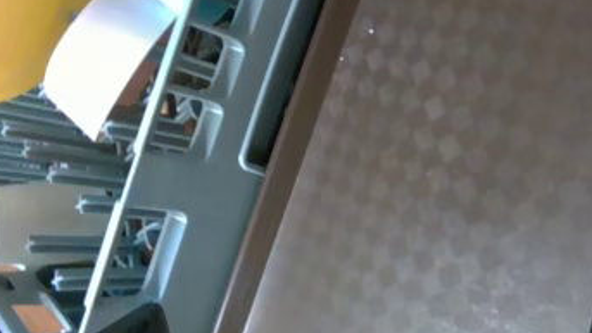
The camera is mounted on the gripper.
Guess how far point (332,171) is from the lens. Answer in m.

Its depth is about 0.350 meters.

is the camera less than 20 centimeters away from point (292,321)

No

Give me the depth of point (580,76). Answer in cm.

24.8 centimeters, roughly.

